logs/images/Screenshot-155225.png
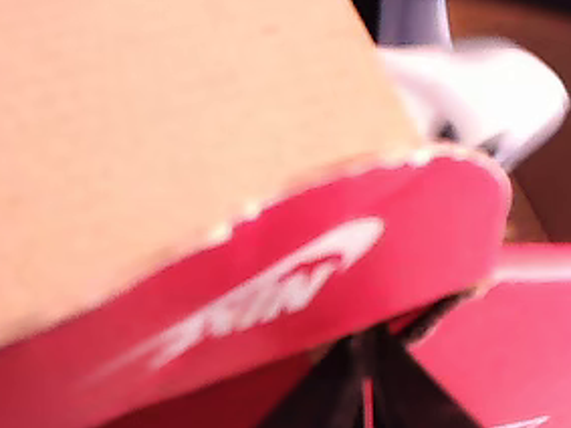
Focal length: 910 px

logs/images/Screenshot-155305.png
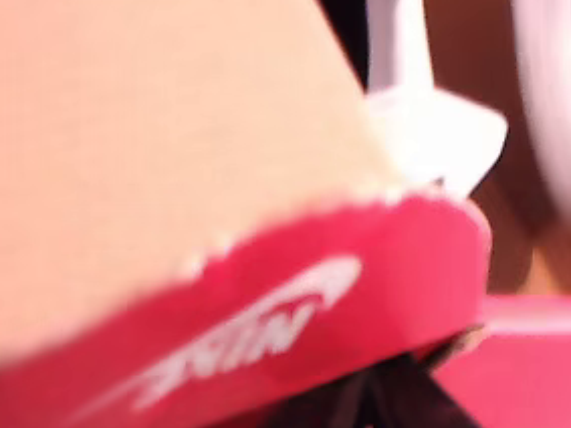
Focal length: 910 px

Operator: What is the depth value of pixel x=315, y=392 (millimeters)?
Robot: About 111 mm.
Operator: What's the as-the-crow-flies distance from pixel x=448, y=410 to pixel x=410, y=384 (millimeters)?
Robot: About 8 mm.
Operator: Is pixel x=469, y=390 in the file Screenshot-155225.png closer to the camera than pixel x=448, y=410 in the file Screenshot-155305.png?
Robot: No.
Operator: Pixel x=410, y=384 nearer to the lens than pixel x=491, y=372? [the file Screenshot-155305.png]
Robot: Yes.
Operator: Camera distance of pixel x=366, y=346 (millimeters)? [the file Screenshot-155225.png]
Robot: About 125 mm.
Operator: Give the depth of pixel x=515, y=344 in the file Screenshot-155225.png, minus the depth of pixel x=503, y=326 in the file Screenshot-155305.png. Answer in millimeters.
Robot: 29 mm.
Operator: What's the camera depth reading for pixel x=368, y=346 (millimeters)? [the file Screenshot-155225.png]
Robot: About 124 mm.
